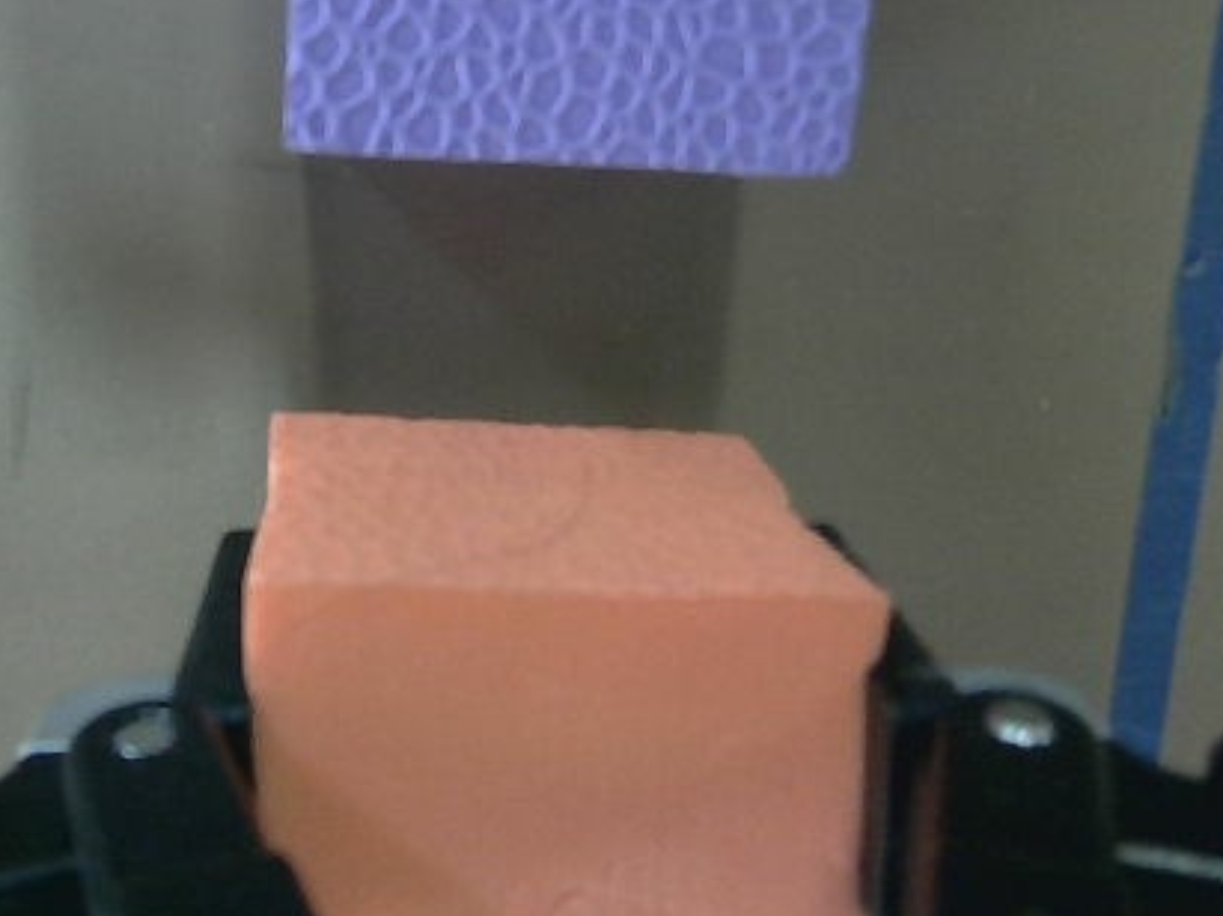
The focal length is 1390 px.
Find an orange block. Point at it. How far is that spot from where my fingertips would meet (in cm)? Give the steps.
Where the fingertips would meet: pixel (535, 595), depth ≈ 15.9 cm
Orange block: pixel (560, 661), depth ≈ 11.5 cm
Ahead = object depth - fingertip depth = 11.5 - 15.9 = -4.4 cm
Right of the fingertips ≈ -0.1 cm
Down from the fingertips ≈ -0.5 cm
Straight-line distance = √(ahead² + right² + down²) = √((-4.4)² + (-0.1)² + (-0.5)²) = 4.4 cm
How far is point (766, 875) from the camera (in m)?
0.12
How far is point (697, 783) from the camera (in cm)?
11.7
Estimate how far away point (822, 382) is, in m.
0.21
